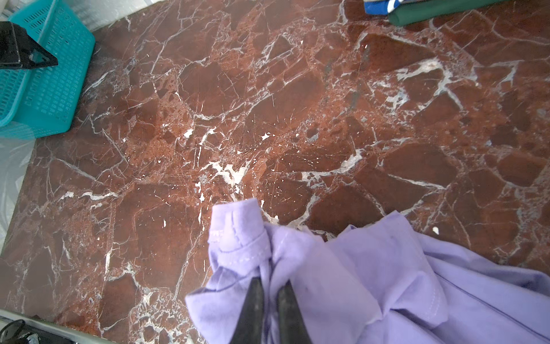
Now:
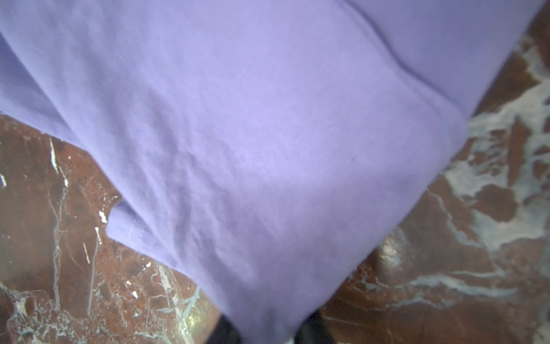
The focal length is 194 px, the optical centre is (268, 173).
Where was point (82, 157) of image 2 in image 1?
hidden
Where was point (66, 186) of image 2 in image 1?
[202, 229]
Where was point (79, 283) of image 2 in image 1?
[193, 282]
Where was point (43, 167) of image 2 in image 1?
[192, 218]
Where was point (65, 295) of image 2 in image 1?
[180, 290]
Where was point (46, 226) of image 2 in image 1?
[182, 248]
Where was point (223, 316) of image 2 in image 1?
on the gripper
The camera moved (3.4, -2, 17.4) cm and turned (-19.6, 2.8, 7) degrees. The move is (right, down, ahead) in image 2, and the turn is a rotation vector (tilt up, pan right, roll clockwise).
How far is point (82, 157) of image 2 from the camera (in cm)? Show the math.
Same point in image 1: hidden, so can't triangulate
Depth by eye ≈ 13.5 cm
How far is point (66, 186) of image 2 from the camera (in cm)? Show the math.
Same point in image 1: (202, 229)
Lens distortion: small
With the camera's turn undone = (202, 229) rotated by (19.6, -2.8, -7) degrees = (198, 170)
Parallax in x = 198 - 66 = 132 px
Pixels from centre = 198 - 268 = -70 px
Depth = (focal length * move right - pixels from centre * move ahead) / parallax = (194 * 3.4 - (-70) * 17.4) / 132 = (659.6 - (-1218)) / 132 = 1877.6 / 132 = 14.2 cm
